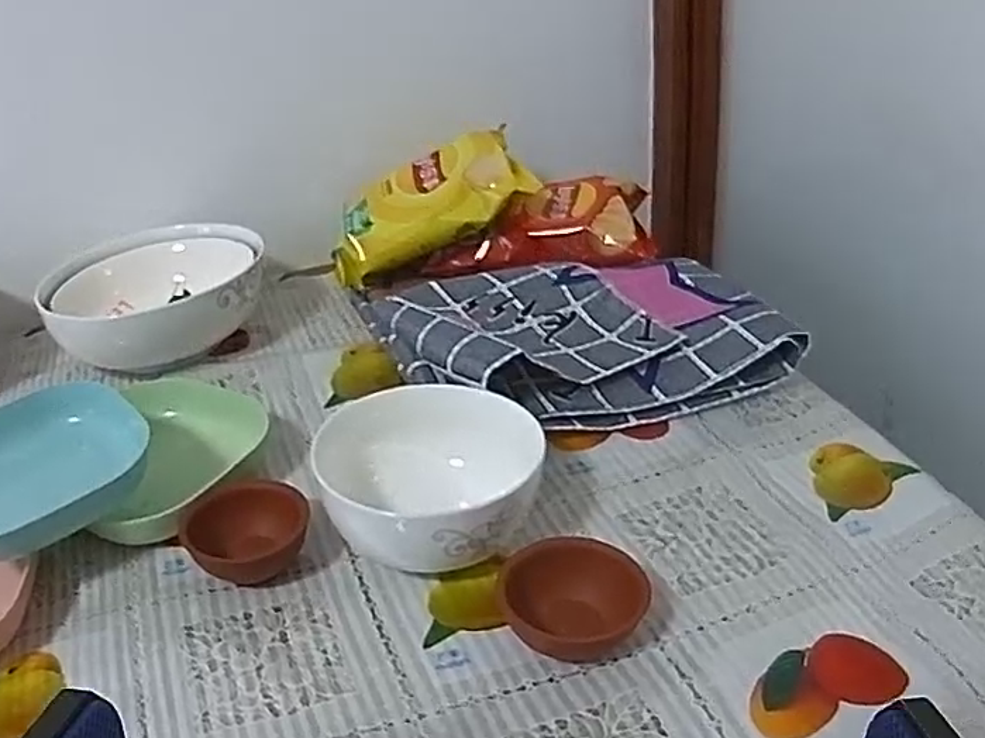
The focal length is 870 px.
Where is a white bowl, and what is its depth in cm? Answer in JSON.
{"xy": [426, 475], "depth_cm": 49.7}
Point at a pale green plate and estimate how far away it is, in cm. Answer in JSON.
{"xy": [207, 430], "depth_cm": 56.9}
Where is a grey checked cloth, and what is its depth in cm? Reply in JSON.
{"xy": [544, 361], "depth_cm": 54.7}
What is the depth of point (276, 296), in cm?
75.8
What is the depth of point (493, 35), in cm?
77.3
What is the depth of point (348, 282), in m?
0.723
